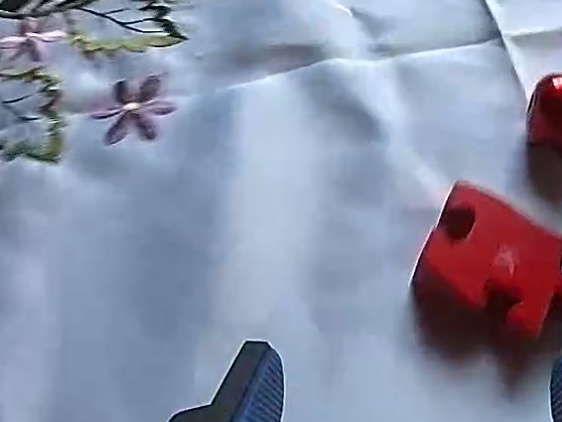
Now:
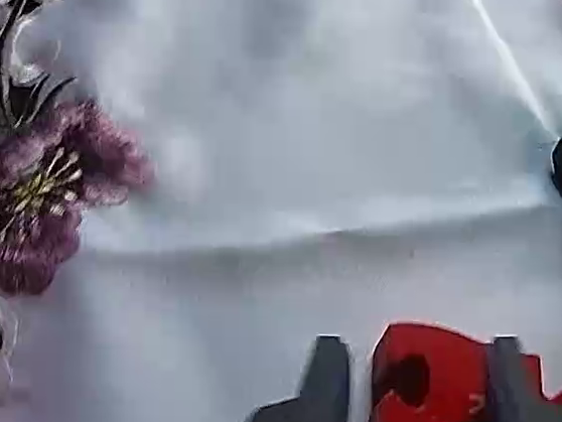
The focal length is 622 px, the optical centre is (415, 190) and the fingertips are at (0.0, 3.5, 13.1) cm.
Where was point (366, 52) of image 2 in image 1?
[283, 294]
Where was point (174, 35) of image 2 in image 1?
[61, 329]
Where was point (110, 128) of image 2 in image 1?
out of view
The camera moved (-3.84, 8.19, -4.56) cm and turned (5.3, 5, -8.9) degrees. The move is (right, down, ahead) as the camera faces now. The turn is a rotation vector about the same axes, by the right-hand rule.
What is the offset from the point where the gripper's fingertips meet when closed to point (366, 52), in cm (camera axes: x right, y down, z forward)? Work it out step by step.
Same point in image 1: (283, 294)
Lens distortion: small
Corrected for the turn = (283, 294) rotated by (-5.3, -5, 8.9) degrees = (202, 330)
Disparity in y = 330 - 52 = 278 px
Pixels from centre = 330 - 190 = 140 px
Depth = (focal length * move down - pixels from centre * move ahead) / disparity = (622 * 8.19 - 140 * (-4.56)) / 278 = (5094.18 - (-638.4)) / 278 = 5732.58 / 278 = 20.6 cm
Right of the camera ≈ -1.7 cm
Down from the camera ≈ -4.7 cm
Offset = (right, down, depth) - fingertips = (-1.7, -4.7, 20.6) - (0.0, 3.5, 13.1) = (-1.7, -8.2, 7.5) cm
If I closed now, would that point be between the fingertips? no
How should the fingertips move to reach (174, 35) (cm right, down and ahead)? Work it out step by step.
Same point in image 1: (61, 329)
Lens distortion: too large to triangulate
Estimated depth ≈ 18.0 cm
Right of the camera ≈ -7.5 cm
Down from the camera ≈ -4.9 cm
Offset = (right, down, depth) - fingertips = (-7.5, -4.9, 18.0) - (0.0, 3.5, 13.1) = (-7.5, -8.4, 4.9) cm
If I closed now, would that point be between the fingertips? no
